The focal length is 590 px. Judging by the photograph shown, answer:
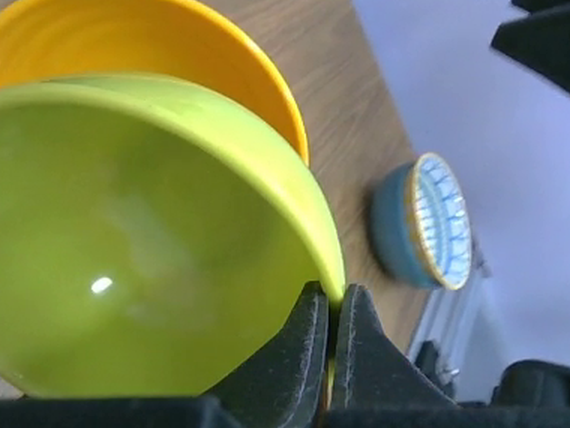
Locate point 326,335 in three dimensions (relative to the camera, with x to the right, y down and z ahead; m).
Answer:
(0.008, 0.023, 0.111)

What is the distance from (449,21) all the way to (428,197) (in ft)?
0.62

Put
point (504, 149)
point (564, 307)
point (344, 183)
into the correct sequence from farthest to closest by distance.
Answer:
point (564, 307) → point (504, 149) → point (344, 183)

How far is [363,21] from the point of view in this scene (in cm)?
61.9

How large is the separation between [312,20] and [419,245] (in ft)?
0.71

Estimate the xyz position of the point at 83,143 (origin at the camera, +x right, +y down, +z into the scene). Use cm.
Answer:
(-5.2, -1.8, 16.2)

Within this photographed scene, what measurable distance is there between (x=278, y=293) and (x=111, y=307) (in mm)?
52

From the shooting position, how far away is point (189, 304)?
0.615ft

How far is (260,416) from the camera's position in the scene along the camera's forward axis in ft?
0.24

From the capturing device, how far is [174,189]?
0.18 meters

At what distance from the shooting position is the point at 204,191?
6.91 inches

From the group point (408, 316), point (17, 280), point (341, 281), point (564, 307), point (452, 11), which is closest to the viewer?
point (341, 281)

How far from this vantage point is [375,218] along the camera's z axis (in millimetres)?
496

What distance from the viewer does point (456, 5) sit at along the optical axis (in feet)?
1.89

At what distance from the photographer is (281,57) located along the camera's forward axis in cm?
45.7

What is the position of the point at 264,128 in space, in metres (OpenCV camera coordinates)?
(-0.005, -0.021, 0.147)

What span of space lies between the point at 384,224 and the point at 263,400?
1.365 ft

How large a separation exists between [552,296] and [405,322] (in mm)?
282

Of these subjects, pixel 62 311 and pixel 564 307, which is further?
pixel 564 307

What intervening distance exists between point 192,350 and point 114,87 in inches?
3.57

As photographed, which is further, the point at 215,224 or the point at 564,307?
the point at 564,307

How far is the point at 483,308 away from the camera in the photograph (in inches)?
27.90

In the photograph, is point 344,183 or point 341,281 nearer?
point 341,281
